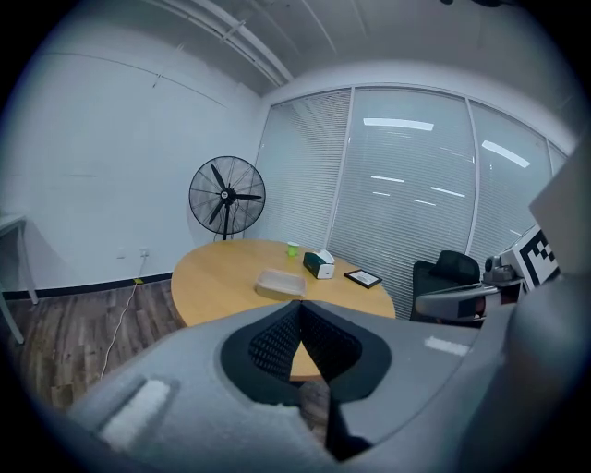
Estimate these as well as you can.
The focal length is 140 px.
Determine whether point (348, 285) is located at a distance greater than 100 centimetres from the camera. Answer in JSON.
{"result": false}
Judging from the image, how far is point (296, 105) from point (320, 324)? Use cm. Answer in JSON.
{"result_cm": 193.8}
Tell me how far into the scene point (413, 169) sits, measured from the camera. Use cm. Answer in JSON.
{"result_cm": 78.4}
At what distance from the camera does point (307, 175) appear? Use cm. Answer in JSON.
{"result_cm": 123.3}
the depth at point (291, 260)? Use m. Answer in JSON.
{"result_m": 0.760}
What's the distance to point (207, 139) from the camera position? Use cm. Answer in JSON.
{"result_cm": 115.1}
